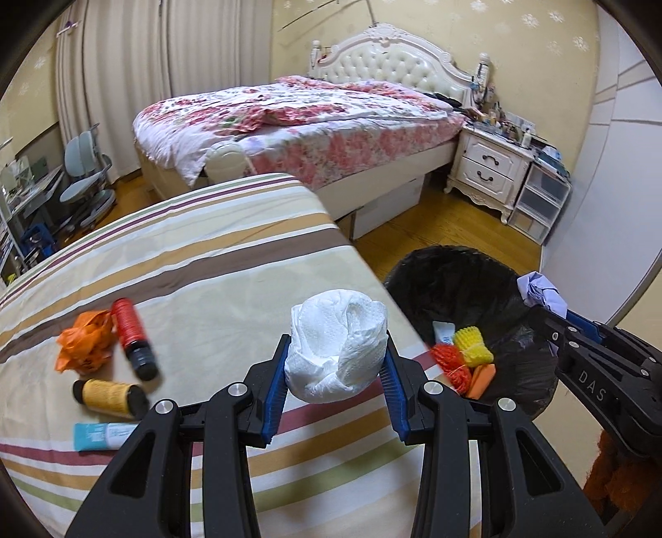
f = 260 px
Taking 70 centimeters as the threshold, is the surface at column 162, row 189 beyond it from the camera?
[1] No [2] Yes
2
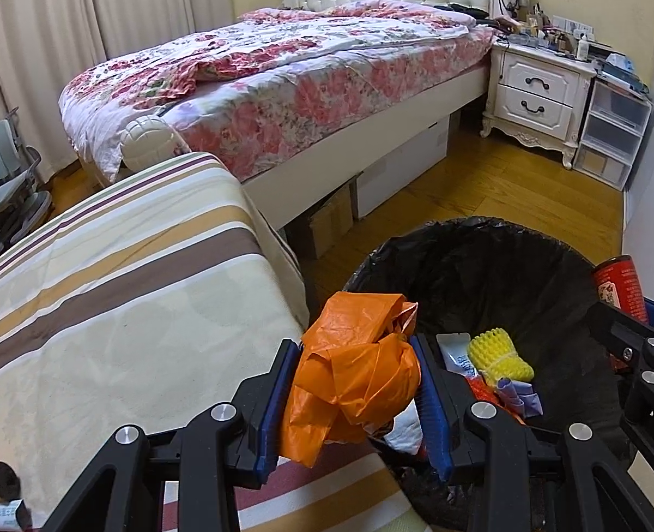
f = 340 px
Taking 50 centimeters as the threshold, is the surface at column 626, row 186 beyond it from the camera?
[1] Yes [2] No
1
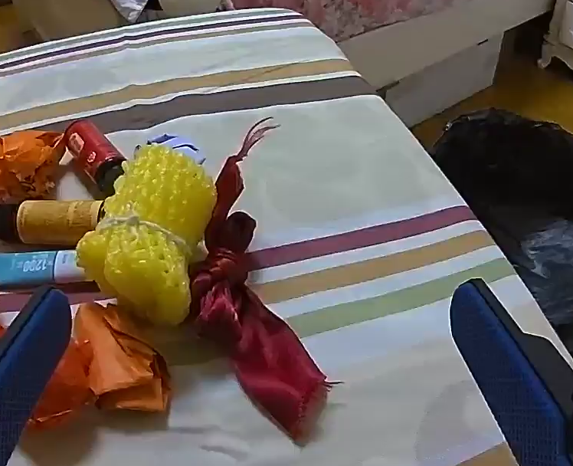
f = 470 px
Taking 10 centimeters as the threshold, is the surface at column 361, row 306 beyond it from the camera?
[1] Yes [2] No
1
